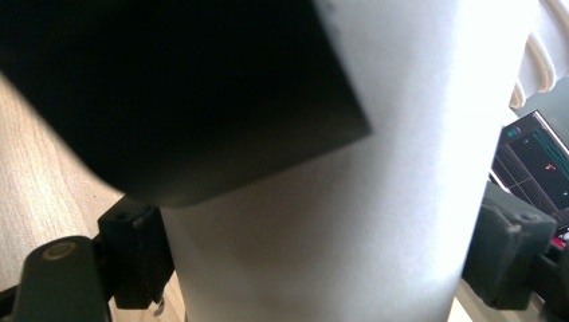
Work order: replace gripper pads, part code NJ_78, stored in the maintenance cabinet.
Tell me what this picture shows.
A large, smooth white rounded object fills the middle of the view between dark gripper parts, with a wood-grain surface on the left and part of a dark screen on the right.
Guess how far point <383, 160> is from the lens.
1.8 inches
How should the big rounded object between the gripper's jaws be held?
Grip it gently and evenly from both sides so that it isn't crushed.
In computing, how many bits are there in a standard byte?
Eight bits
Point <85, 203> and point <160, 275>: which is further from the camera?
point <85, 203>
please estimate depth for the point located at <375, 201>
1.9 inches
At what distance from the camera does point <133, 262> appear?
2.6 inches
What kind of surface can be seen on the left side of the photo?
A light wood-grain surface
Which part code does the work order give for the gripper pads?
The part code for the gripper pads is NJ_78.
